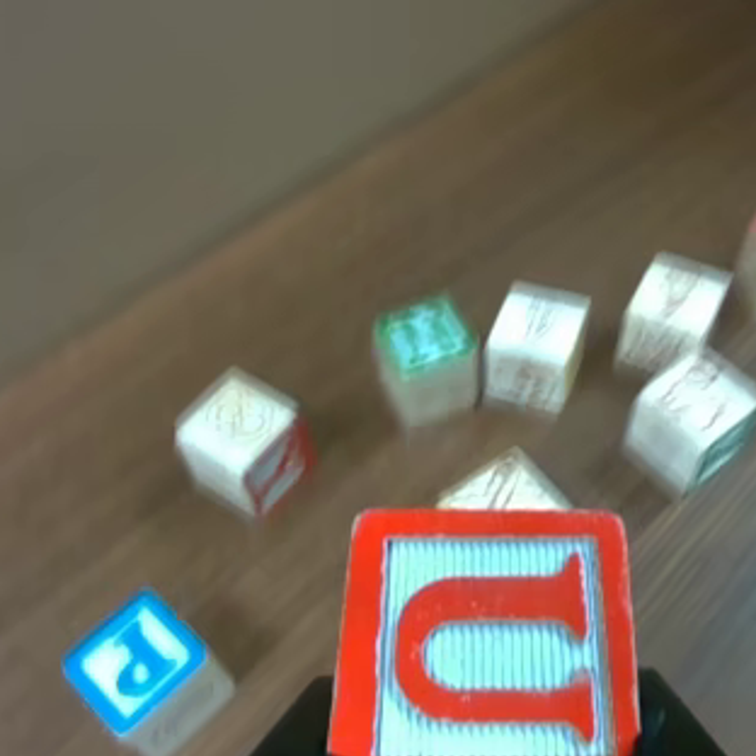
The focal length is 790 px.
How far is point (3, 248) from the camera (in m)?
0.29
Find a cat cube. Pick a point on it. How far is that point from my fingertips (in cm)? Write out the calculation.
Where the fingertips would meet: pixel (481, 717), depth ≈ 9.5 cm
Cat cube: pixel (144, 674), depth ≈ 21.4 cm
Forward = object depth - fingertip depth = 21.4 - 9.5 = 11.9 cm
Right of the fingertips ≈ -9.3 cm
Down from the fingertips ≈ 3.1 cm
Total distance = √(forward² + right² + down²) = √(11.9² + (-9.3)² + 3.1²) = 15.4 cm
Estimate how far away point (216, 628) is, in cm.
25.3
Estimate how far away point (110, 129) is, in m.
0.30
